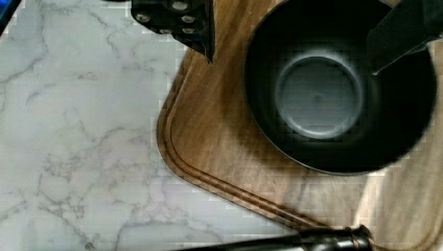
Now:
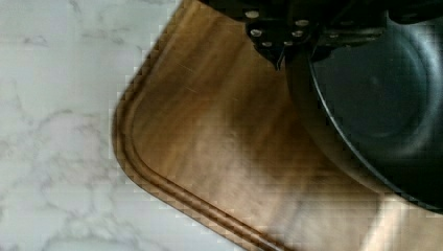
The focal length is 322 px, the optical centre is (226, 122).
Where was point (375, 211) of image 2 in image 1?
[364, 179]
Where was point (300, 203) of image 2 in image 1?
[305, 179]
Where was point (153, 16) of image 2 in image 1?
[174, 46]
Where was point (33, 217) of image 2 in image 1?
[106, 210]
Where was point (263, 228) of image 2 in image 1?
[279, 201]
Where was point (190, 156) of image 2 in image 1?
[217, 152]
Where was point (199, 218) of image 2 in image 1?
[230, 198]
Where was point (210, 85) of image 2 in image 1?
[226, 96]
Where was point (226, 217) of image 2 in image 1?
[250, 195]
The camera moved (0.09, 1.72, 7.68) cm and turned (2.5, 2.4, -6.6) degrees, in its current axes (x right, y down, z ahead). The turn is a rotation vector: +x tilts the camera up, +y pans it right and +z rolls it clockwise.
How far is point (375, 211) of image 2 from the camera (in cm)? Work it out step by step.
In image 1: (364, 179)
Lens distortion: small
Corrected for the turn = (364, 179) rotated by (-2.5, -2.4, 6.6) degrees = (341, 207)
Disparity in x = 341 - 375 = -34 px
Pixels from centre = 341 - 226 = 115 px
Depth = (focal length * move right - pixels from centre * move ahead) / disparity = (322 * 0.09 - 115 * 7.68) / (-34) = (28.98 - 883.2) / (-34) = -854.22 / (-34) = 25.1 cm
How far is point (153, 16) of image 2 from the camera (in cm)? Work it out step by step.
In image 1: (174, 46)
Lens distortion: small
Corrected for the turn = (174, 46) rotated by (-2.5, -2.4, 6.6) degrees = (169, 54)
Disparity in y = 54 - 16 = 38 px
Pixels from centre = 54 - 122 = -68 px
Depth = (focal length * move down - pixels from centre * move ahead) / disparity = (322 * 1.72 - (-68) * 7.68) / 38 = (553.84 - (-522.24)) / 38 = 1076.08 / 38 = 28.3 cm
